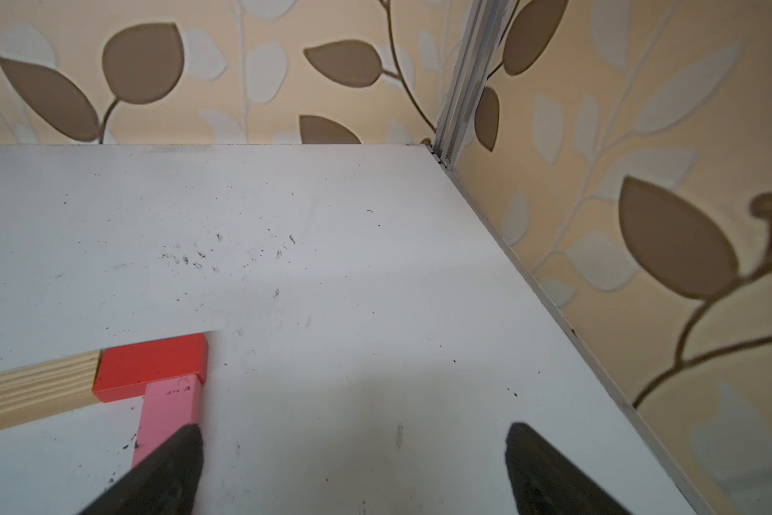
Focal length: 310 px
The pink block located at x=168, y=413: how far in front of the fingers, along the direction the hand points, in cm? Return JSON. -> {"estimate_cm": 6.7}
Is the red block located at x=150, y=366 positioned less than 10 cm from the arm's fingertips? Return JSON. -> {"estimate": false}
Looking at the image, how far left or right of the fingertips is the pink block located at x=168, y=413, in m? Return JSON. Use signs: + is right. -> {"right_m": -0.111}
